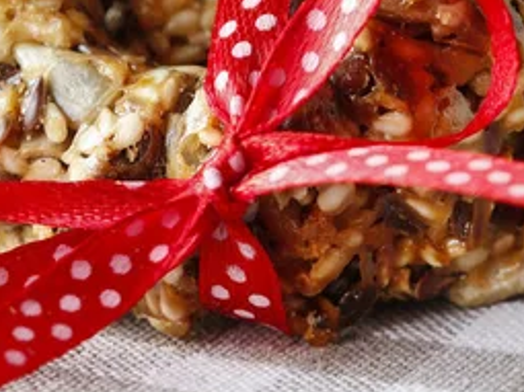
The depth of the ribbon loop at (x=348, y=21) is 234 mm.
